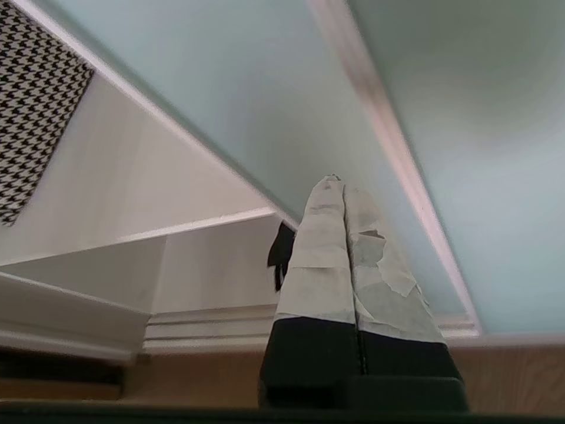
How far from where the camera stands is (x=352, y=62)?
181mm

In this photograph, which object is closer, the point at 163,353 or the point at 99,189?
the point at 99,189

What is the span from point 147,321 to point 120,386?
0.740 ft

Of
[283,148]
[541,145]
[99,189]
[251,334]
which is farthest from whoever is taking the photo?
[251,334]

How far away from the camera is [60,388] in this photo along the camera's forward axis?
1.007 m

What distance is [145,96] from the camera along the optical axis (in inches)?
8.78

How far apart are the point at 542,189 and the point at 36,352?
1.176 meters

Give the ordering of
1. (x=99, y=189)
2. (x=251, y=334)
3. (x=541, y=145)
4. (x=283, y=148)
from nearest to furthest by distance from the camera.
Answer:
1. (x=541, y=145)
2. (x=283, y=148)
3. (x=99, y=189)
4. (x=251, y=334)

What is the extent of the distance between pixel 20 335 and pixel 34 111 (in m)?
0.492

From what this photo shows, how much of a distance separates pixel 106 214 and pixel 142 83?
47.7cm

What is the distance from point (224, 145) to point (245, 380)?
34.23 inches

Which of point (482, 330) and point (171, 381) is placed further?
point (171, 381)

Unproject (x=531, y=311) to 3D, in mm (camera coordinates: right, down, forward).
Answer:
(375, 151, 546)

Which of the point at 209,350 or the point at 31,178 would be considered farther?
the point at 209,350

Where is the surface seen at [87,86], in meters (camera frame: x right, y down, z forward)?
(-0.429, -0.277, 0.860)

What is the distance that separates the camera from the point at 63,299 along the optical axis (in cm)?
93.4

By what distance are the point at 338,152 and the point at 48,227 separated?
0.644 metres

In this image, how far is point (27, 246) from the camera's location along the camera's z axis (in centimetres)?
71.1

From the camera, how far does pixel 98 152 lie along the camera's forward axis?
2.421ft

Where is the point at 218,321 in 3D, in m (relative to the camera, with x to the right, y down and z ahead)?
(-0.170, 0.292, 1.020)

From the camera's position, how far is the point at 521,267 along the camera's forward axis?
387 mm

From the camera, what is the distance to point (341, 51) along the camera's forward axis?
17.8 cm

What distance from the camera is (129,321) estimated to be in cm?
108.0
